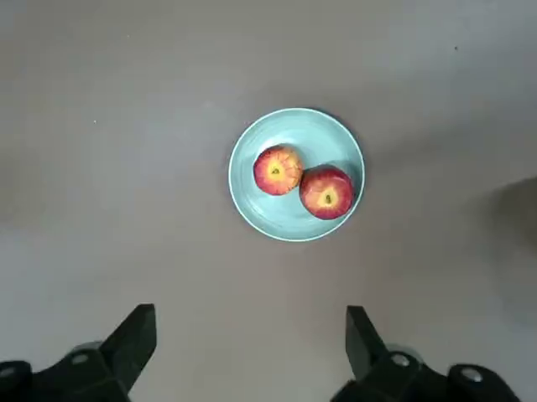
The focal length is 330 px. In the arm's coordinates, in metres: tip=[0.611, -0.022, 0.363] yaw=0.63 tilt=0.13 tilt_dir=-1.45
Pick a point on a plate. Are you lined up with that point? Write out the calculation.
Plate: at (256, 214)
Spot straight below the gripper: (281, 190)
Error right in the image ≈ -0.042 m
Error up in the image ≈ -0.049 m
Image right, in the arm's axes = (cos(yaw), sin(yaw)) = (cos(0.63), sin(0.63)) = (0.808, 0.589)
Image up, in the arm's axes = (-sin(yaw), cos(yaw)) = (-0.589, 0.808)
Move = error right × image right + error up × image up = -0.042 × (0.808, 0.589) + (-0.049) × (-0.589, 0.808) = (-0.005, -0.064) m
Target = tip + move = (0.611, -0.022) + (-0.005, -0.064) = (0.606, -0.086) m
Length of the move = √((-0.005)² + (-0.064)²) = 0.064 m
Lined up (within 0.02 m)? 0.064 ≥ 0.02, so no
